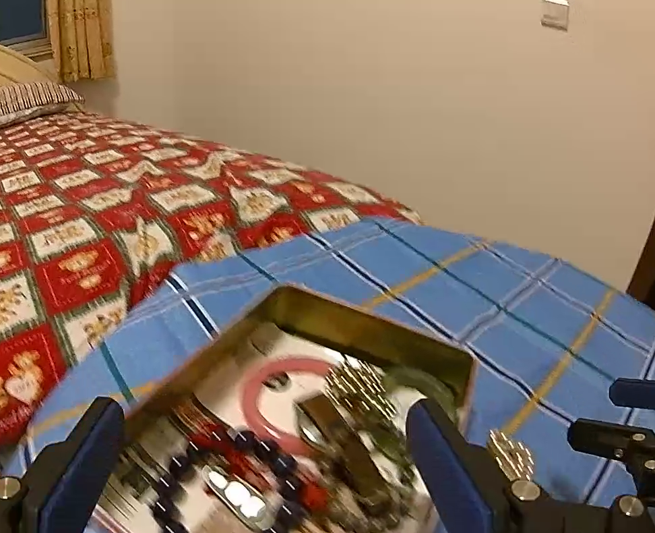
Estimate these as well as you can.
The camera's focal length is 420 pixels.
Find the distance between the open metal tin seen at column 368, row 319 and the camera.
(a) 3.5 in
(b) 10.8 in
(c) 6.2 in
b

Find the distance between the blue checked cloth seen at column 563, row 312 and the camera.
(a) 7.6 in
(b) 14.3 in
b

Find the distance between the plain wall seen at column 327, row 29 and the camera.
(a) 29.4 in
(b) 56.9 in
b

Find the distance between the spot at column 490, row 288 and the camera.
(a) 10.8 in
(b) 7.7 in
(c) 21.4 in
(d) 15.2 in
d

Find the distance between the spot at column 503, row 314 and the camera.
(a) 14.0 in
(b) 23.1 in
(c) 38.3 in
a

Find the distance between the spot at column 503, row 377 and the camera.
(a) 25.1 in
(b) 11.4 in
b

